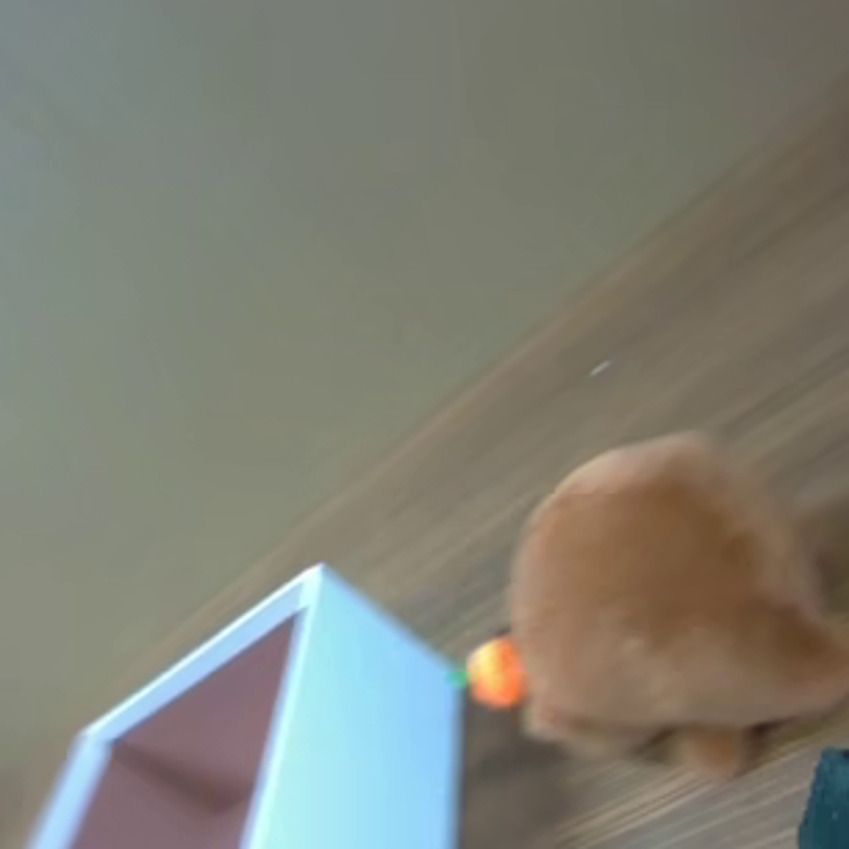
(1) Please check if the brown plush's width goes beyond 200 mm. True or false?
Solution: false
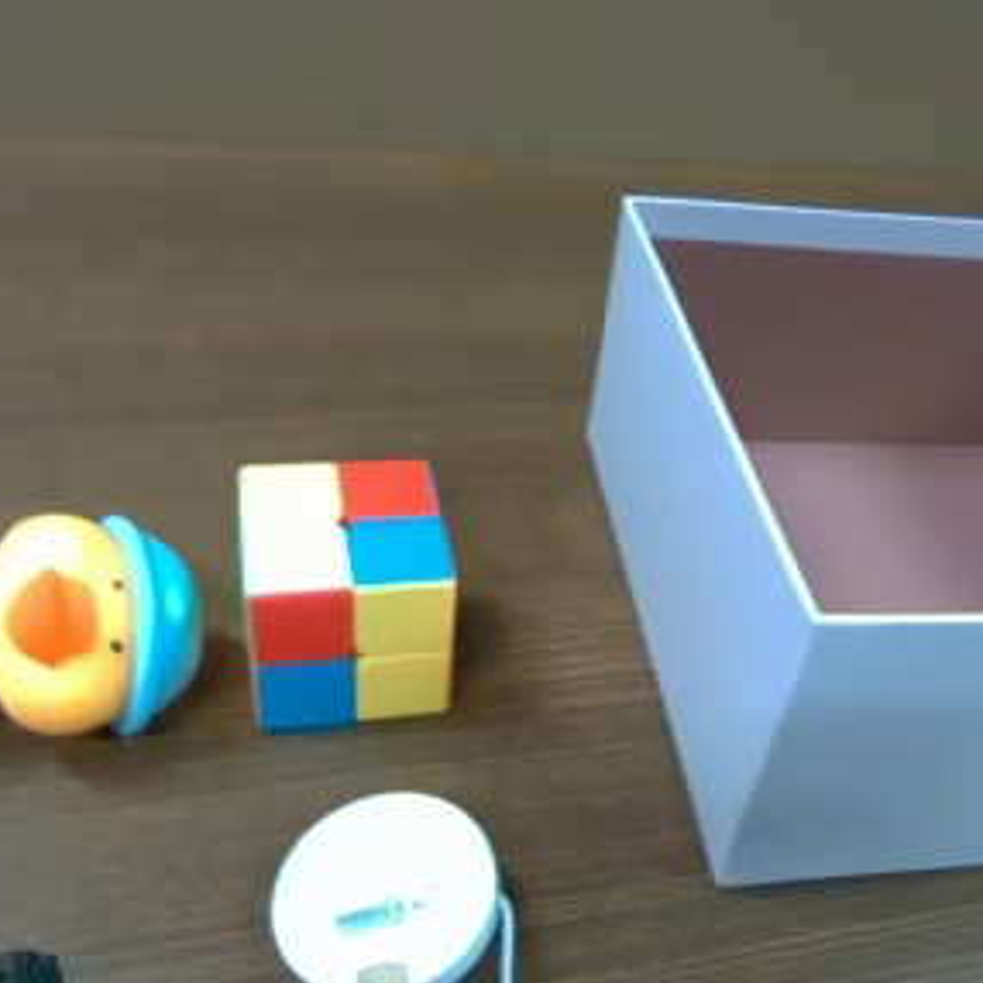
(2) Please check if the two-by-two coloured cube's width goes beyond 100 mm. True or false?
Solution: false
